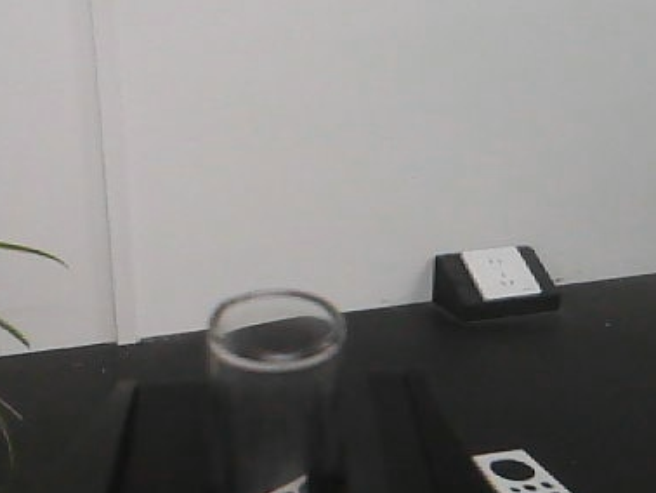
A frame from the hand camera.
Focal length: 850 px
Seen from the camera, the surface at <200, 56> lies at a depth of 102cm.
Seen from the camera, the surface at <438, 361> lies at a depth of 103cm.
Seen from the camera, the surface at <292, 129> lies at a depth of 108cm.
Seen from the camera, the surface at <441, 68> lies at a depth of 113cm.
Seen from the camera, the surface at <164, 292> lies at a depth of 108cm.
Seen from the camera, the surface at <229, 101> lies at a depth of 104cm.
